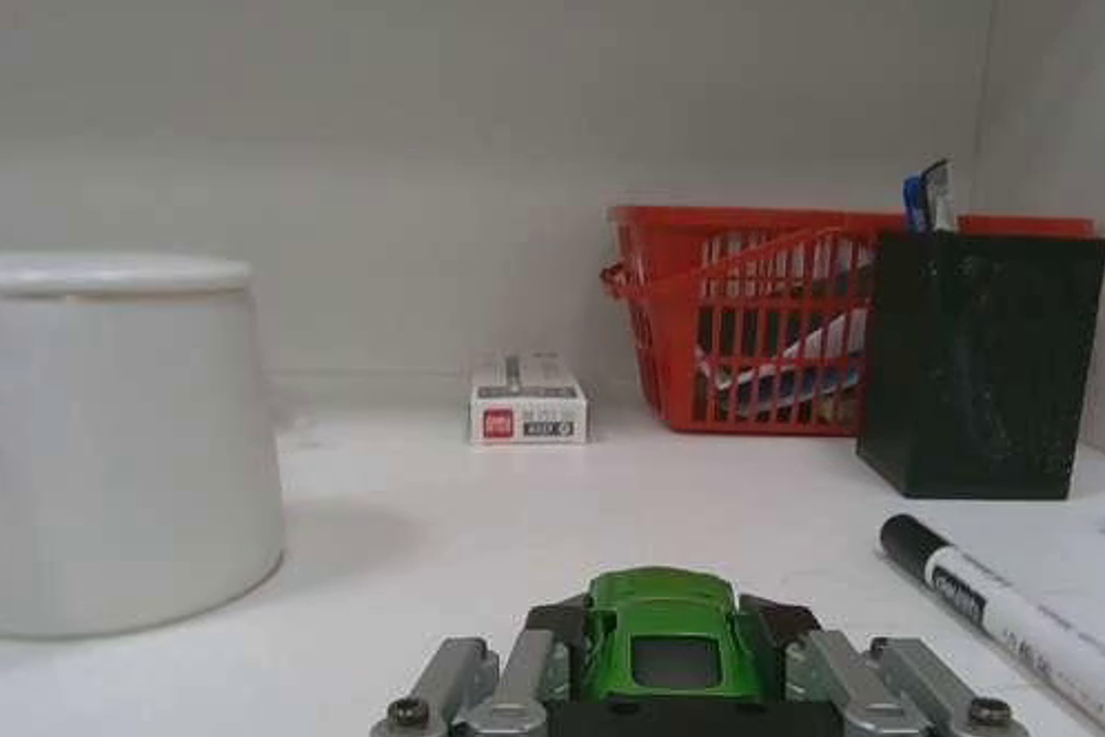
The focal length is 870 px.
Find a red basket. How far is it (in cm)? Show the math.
Location: (768, 316)
Endpoints: (746, 435), (753, 208)
Size in the image = sqrt((753 - 746)^2 + (435 - 208)^2) = 227 px
Physical size ≈ 11.3 cm
Distance from the camera = focal length * physical size / size in the image = 870 * 11.3 / 227 = 43.3 cm
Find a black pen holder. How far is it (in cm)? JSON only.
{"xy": [979, 362], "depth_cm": 34.1}
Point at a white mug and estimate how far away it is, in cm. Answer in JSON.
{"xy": [107, 433], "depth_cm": 21.2}
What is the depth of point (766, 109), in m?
0.547
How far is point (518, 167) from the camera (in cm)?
54.2
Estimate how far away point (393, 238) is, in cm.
54.6
